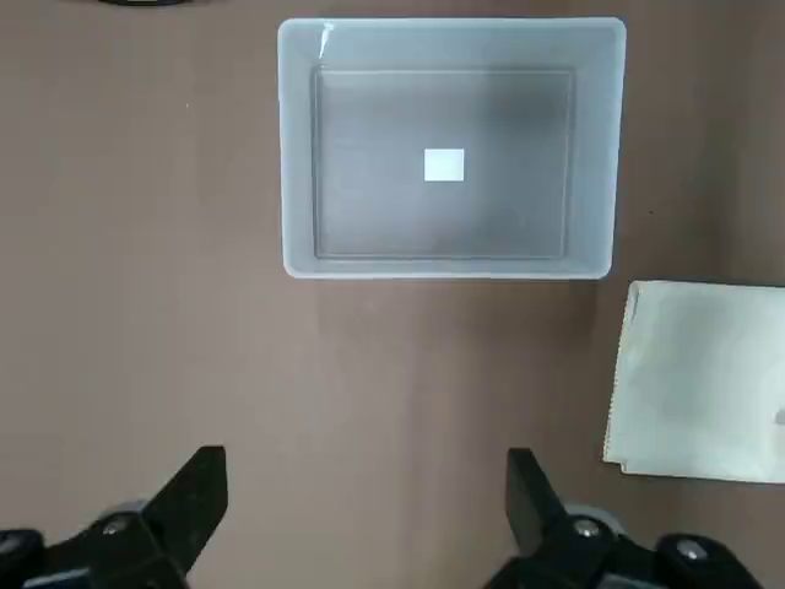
the small white label at (444,165) aperture needed = 4.6 cm
